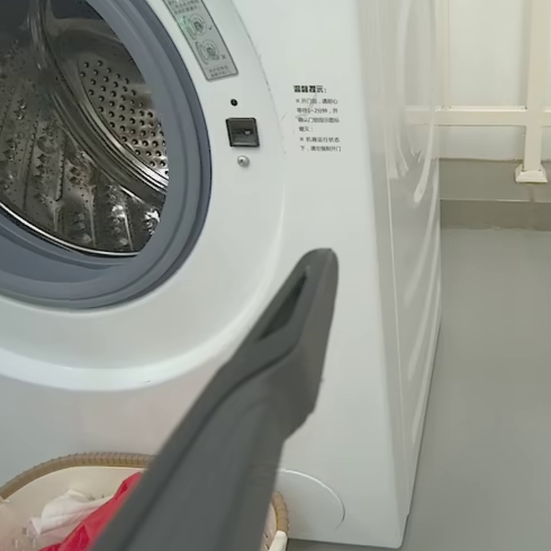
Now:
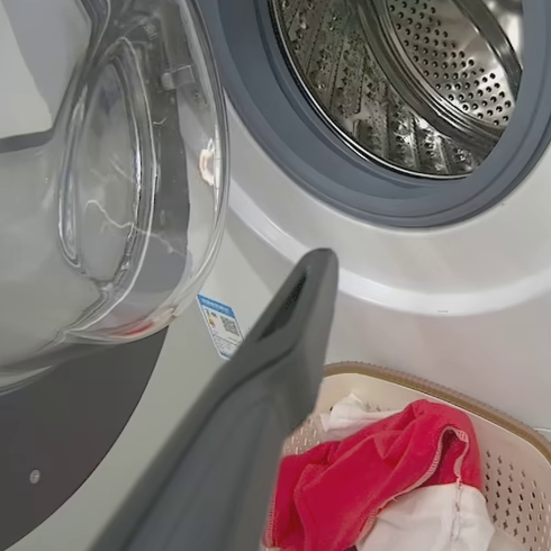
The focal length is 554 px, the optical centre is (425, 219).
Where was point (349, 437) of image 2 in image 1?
[68, 535]
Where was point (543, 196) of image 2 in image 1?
[213, 258]
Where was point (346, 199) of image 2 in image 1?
[30, 290]
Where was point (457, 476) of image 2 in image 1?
hidden
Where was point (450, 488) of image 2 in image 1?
out of view
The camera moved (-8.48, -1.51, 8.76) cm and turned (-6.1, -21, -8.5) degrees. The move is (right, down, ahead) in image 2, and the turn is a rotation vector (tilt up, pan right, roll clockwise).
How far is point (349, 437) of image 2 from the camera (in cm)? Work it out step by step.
Same point in image 1: (68, 535)
Lens distortion: too large to triangulate
Depth by eye ≈ 53.9 cm
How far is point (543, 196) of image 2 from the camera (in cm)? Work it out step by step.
Same point in image 1: (213, 258)
Lens distortion: small
With the camera's turn undone = (213, 258) rotated by (6.1, 21, 8.5) degrees = (426, 183)
Parallax in x = 426 - 543 = -117 px
Pixels from centre = 426 - 425 = 1 px
Depth = (focal length × move right - pixels from centre × move ahead) / parallax = (554 × (-8.48) - 1 × 8.76) / (-117) = (-4697.92 - 8.76) / (-117) = -4706.68 / (-117) = 40.2 cm
